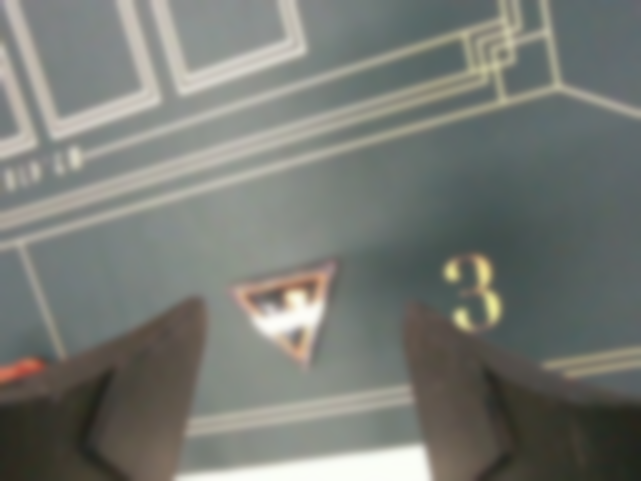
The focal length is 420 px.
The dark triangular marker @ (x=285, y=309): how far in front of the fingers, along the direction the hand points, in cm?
6
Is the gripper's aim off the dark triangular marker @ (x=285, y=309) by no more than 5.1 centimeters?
Nope.
